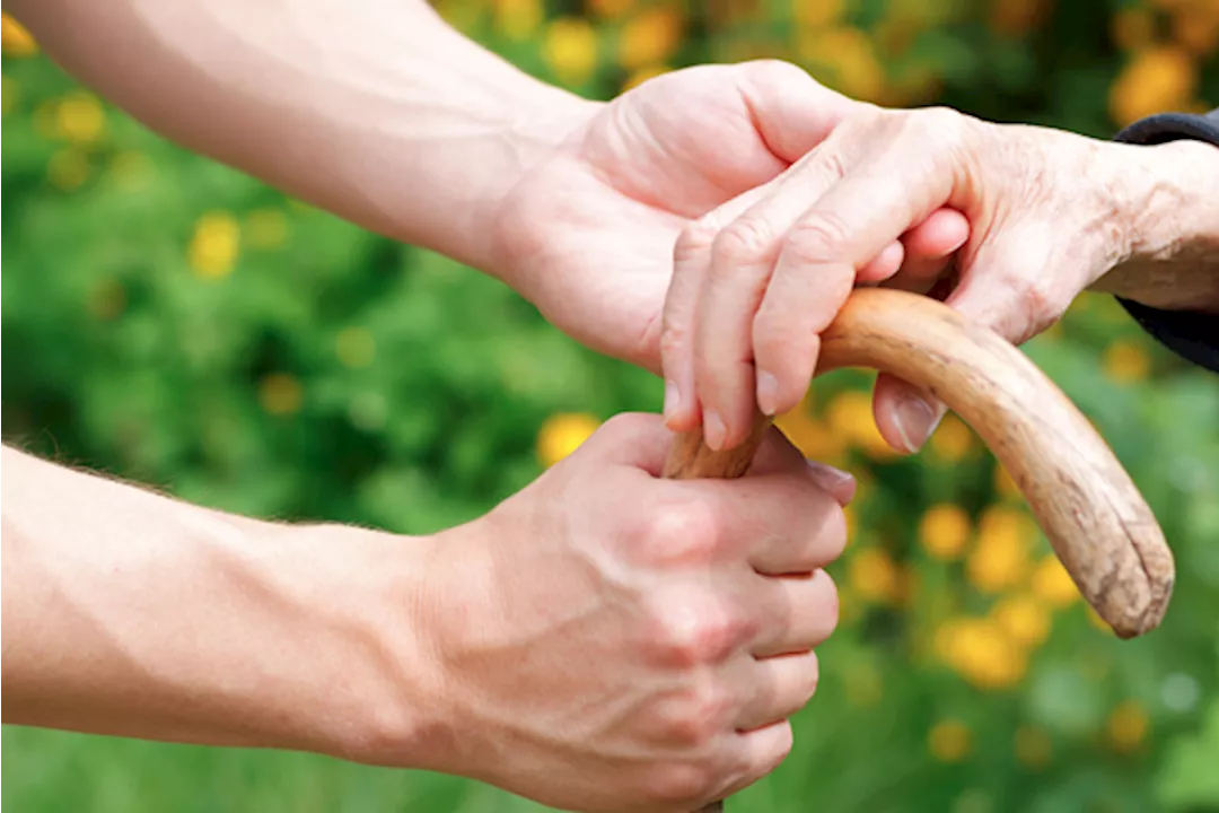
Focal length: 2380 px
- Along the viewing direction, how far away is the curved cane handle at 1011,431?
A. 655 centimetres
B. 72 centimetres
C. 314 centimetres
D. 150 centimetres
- B
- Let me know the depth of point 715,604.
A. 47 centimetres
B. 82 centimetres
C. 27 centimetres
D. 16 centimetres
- B
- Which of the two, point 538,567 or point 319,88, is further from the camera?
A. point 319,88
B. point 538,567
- A
